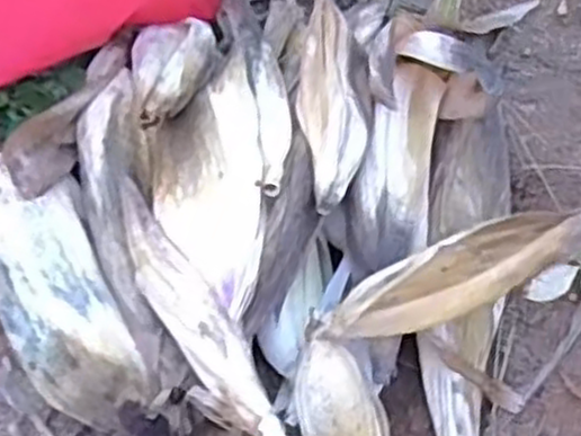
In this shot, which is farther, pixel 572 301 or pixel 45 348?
pixel 572 301

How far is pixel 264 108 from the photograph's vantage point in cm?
60.8

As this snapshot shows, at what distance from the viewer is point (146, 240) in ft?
1.719

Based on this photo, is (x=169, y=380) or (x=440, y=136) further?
(x=440, y=136)

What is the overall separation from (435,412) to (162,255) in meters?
0.233

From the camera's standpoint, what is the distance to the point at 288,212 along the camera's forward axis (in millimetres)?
593

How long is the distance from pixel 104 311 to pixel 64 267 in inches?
1.54

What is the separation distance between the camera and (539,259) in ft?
1.634

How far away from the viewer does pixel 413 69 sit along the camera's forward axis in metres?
0.648

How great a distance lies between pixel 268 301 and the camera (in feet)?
1.913

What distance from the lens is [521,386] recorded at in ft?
2.020

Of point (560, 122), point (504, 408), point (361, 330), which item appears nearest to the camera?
point (361, 330)

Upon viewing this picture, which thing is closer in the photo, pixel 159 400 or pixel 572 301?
pixel 159 400

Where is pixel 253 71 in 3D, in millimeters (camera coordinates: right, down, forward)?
(-27, -107, 628)

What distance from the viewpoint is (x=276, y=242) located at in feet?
1.923

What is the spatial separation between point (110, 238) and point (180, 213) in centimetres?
8.1

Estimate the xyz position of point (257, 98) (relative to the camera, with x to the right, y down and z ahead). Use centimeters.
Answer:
(-2.4, -8.5, 61.1)

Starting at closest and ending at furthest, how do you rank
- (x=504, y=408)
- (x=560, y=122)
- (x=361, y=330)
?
(x=361, y=330), (x=504, y=408), (x=560, y=122)

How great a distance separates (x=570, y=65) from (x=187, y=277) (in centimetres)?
39.5

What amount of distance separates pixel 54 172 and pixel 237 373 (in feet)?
0.667

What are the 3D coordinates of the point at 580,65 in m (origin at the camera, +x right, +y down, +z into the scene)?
(0.245, -0.128, 0.708)

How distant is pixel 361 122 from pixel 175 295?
19.2cm

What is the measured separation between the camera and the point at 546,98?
699 mm
